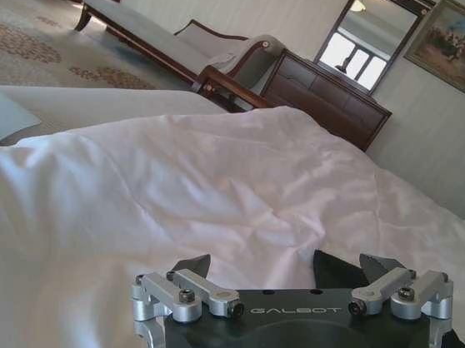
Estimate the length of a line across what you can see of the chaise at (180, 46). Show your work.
Actual size ≈ 185.7 cm
Opposite edges: (78, 22), (268, 68)
Apparent size = sqrt((268 - 78)^2 + (68 - 22)^2) = 195 px
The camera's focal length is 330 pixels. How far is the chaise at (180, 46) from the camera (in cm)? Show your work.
Depth = focal length * actual size / apparent size = 330 * 185.7 / 195 = 314.3 cm
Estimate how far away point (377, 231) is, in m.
0.672
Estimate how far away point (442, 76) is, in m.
3.131
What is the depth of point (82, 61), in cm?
248.2
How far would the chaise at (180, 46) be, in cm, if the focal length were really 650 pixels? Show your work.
Depth = focal length * actual size / apparent size = 650 * 185.7 / 195 = 619.0 cm
